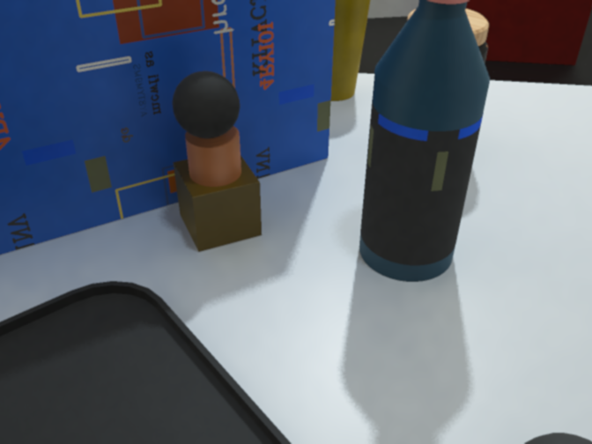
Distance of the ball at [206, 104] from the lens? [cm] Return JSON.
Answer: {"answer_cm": 38.8}
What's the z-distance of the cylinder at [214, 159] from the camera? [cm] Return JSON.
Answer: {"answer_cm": 41.3}
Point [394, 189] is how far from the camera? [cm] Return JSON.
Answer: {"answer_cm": 38.3}
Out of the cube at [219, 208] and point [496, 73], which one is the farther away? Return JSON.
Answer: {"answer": "point [496, 73]"}
